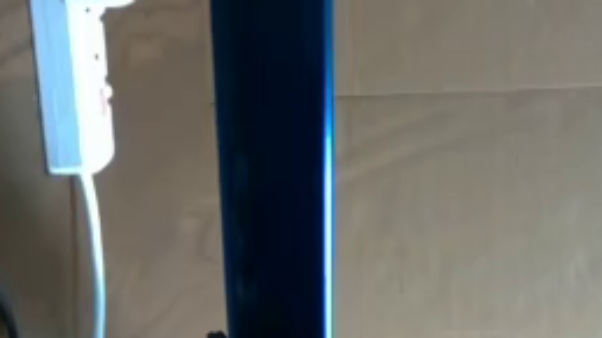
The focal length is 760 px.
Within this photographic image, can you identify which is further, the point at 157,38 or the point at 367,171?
the point at 367,171

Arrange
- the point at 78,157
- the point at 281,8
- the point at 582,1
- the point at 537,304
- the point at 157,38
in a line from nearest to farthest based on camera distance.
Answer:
the point at 281,8
the point at 78,157
the point at 157,38
the point at 582,1
the point at 537,304

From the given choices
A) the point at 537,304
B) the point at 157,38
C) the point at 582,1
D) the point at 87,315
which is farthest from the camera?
the point at 537,304

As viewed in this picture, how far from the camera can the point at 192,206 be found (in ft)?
2.691

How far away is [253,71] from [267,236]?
0.014 m

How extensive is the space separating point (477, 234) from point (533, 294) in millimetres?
98

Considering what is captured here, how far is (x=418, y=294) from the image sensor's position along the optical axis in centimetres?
91.6

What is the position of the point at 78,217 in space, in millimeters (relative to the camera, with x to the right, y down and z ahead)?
(-150, 33, 511)

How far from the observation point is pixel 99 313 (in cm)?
51.8

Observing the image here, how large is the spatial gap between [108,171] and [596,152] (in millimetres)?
558

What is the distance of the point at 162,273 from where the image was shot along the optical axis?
0.708 meters

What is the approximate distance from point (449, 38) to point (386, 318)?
13.49 inches

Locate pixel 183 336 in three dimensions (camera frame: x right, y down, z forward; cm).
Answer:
(-11.9, 16.9, 76.7)

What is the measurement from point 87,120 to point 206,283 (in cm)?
43.5

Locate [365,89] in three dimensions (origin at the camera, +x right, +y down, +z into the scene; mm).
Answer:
(74, -93, 885)

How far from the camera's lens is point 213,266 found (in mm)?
915

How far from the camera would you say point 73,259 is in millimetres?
506

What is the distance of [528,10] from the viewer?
0.843 meters

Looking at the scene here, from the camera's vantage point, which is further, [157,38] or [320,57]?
[157,38]

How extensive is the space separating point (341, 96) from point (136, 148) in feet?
1.049

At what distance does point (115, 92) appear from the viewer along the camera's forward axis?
23.25 inches

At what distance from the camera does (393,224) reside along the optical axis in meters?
0.907

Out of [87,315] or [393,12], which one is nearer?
[87,315]
